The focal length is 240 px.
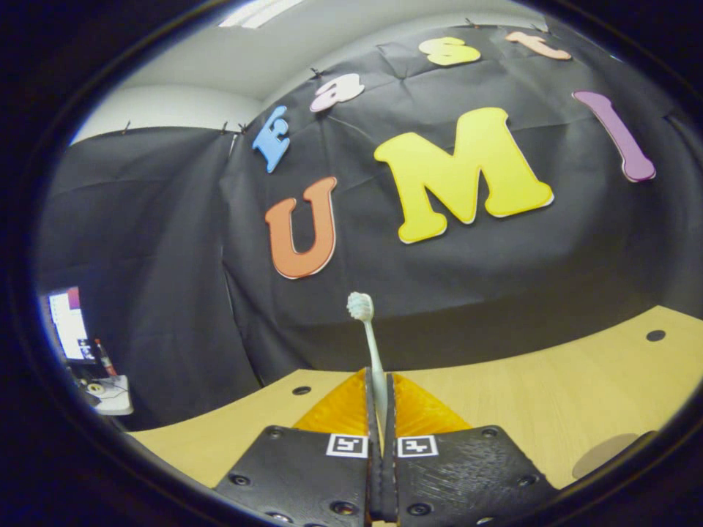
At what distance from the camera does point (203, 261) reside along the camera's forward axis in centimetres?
85.4

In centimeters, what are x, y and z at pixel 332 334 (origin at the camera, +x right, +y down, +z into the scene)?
(-6.2, 23.7, 66.4)

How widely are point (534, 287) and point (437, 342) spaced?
25.7cm

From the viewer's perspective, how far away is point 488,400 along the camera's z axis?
0.285m

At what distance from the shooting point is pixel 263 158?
3.034 ft

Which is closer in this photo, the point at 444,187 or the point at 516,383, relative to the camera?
the point at 516,383

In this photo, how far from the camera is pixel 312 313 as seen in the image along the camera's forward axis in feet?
2.303

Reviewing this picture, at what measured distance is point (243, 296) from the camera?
888mm

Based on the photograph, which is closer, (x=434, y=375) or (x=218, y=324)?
(x=434, y=375)

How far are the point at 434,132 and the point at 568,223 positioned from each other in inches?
16.30

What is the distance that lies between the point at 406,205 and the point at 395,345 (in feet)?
1.276

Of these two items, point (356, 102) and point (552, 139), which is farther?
point (356, 102)

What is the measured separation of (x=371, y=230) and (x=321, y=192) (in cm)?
23.8

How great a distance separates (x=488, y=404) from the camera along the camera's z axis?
0.274 meters

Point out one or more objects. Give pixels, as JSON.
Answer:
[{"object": "toothbrush", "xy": [365, 332]}, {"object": "lit screen", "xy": [69, 323]}]

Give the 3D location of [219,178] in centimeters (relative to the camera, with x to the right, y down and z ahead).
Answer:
(-71.2, -49.9, 102.3)

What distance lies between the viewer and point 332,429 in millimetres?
71

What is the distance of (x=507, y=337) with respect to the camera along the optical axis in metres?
0.403
